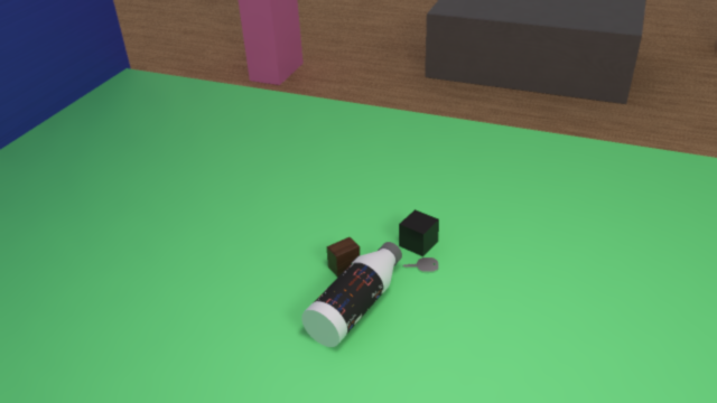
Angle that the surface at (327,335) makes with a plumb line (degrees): 0
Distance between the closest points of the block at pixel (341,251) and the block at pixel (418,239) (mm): 65
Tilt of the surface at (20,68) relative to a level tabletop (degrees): 90
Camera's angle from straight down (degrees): 54
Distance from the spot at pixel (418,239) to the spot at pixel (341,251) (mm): 106
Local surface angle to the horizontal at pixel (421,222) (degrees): 0
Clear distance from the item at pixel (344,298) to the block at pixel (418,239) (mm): 38
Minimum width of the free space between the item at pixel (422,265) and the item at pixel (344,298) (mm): 13
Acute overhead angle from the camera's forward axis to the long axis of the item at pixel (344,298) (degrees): 35
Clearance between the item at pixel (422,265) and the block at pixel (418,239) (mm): 5
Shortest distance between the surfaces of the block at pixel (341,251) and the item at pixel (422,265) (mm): 55
